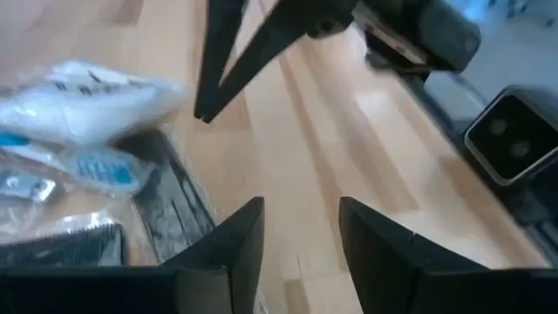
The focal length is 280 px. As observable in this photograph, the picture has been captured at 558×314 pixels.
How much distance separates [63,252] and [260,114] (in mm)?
138

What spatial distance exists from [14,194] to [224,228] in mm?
136

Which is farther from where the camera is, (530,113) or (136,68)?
(136,68)

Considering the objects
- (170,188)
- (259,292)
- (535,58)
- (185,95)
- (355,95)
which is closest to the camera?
(259,292)

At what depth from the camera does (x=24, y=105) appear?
14.1cm

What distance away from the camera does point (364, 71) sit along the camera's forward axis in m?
0.27

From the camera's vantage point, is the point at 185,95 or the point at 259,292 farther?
the point at 185,95

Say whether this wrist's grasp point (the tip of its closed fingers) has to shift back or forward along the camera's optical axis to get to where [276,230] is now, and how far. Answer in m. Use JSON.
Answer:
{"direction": "forward", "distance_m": 0.037}

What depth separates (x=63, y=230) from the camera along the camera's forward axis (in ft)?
0.44

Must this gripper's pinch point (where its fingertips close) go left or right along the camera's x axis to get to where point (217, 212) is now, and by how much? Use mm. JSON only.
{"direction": "left", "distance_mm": 44}

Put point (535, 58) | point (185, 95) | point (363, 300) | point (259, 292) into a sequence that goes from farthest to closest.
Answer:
point (535, 58) → point (185, 95) → point (259, 292) → point (363, 300)

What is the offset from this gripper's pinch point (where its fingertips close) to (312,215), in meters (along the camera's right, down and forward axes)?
(0.007, 0.011, 0.046)

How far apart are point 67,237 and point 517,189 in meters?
0.24

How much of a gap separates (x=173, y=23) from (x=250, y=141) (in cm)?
18.3

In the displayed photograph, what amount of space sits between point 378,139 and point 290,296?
0.415 ft

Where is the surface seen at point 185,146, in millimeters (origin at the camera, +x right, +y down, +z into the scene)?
(-60, -8, 177)

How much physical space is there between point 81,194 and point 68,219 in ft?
0.05

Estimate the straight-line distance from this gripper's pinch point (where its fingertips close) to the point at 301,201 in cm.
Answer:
5.2

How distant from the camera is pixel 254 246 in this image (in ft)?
0.26

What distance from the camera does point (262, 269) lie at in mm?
133

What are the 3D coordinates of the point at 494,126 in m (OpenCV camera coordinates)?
(0.133, -0.020, 0.174)

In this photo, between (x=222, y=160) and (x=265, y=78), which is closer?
(x=222, y=160)

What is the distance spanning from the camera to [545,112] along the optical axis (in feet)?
0.49

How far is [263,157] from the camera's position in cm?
18.0

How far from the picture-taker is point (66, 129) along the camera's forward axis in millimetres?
136

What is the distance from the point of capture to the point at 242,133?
0.630ft

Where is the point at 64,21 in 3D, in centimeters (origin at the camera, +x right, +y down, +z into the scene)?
(-20.4, -13.1, 26.4)
